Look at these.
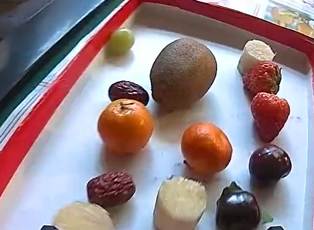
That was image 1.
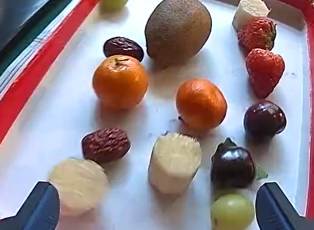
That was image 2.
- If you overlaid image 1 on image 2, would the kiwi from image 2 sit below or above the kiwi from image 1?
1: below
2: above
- 2
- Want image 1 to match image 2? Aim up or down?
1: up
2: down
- 2
